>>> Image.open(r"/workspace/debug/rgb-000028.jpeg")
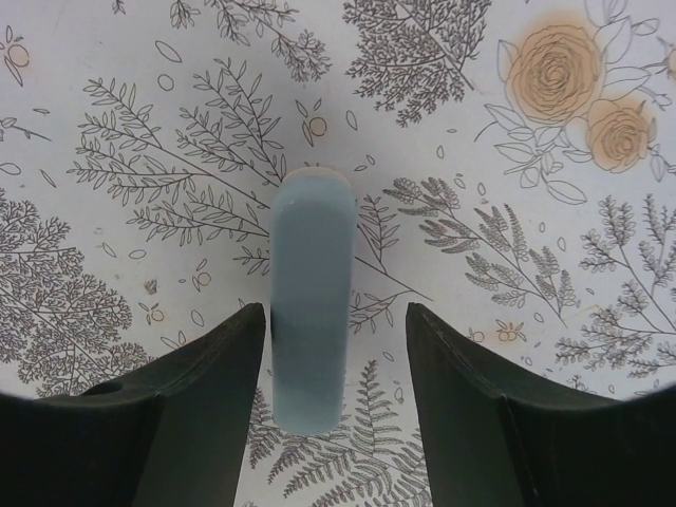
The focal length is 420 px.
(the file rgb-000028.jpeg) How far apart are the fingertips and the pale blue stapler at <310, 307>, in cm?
Approx. 1.0 cm.
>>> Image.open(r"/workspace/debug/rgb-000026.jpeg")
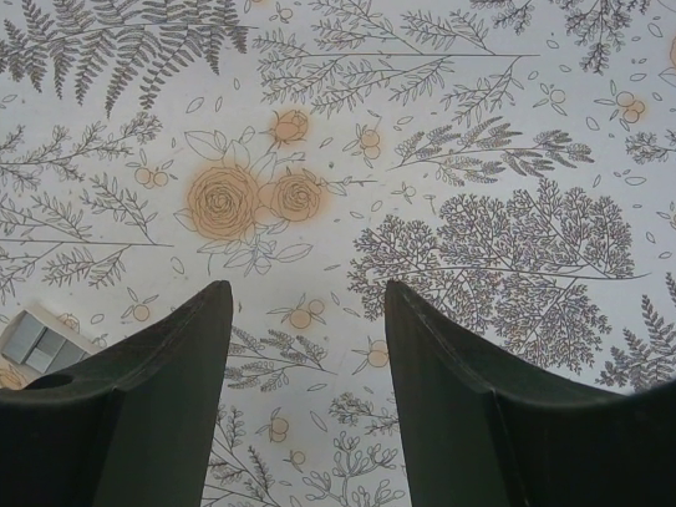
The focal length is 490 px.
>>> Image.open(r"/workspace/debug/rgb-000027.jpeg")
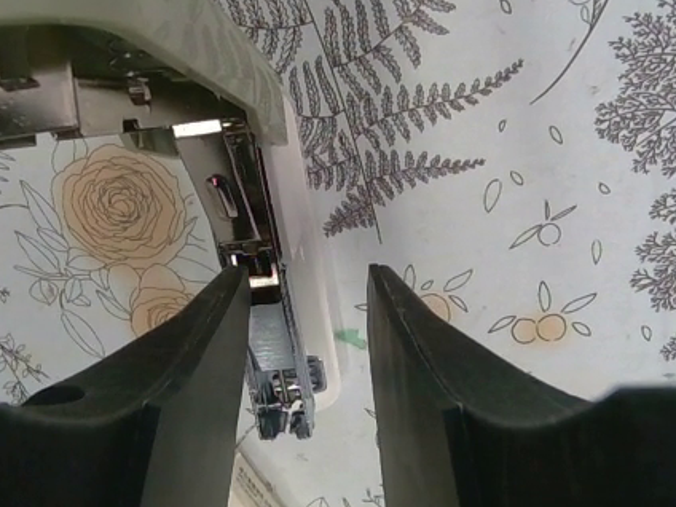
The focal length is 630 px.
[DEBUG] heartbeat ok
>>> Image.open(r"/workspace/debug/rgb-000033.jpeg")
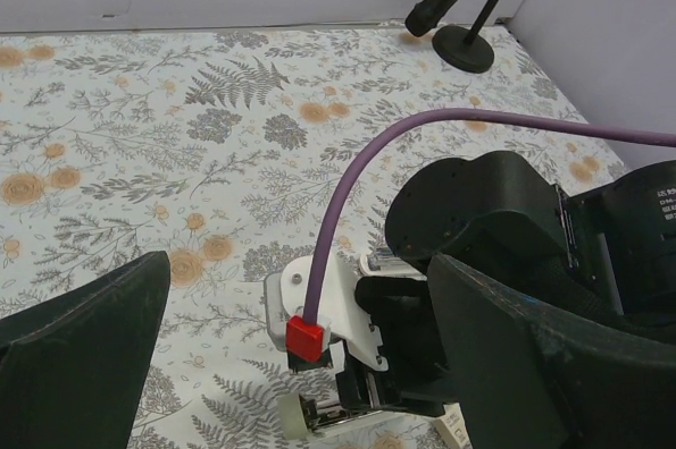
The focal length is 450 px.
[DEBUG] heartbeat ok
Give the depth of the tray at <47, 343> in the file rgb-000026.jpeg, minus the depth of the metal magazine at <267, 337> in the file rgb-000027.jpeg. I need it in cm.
9.5 cm.
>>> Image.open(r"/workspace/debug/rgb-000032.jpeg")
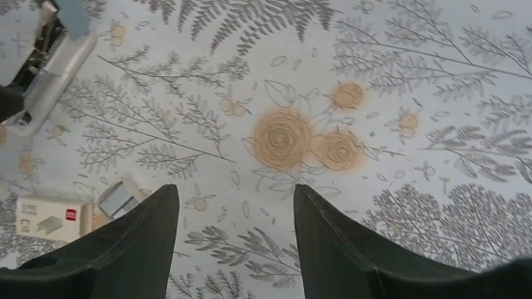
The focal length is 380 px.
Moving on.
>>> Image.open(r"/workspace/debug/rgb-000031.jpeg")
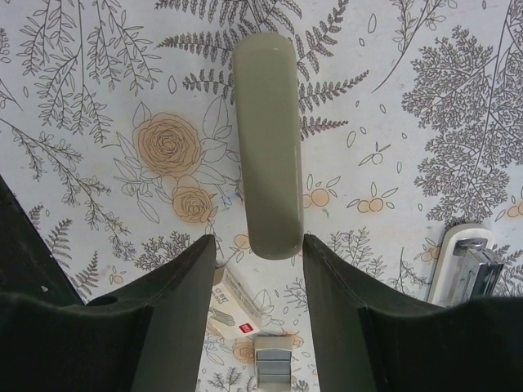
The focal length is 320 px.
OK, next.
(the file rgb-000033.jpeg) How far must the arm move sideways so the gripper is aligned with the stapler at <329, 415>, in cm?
2.3 cm to the right.
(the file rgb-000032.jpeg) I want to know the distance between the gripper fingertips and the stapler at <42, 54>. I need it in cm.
Approx. 20.9 cm.
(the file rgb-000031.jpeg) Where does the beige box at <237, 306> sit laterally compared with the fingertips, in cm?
1.6 cm to the left.
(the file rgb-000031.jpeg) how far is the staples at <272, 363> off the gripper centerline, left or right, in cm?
1.0 cm to the right.
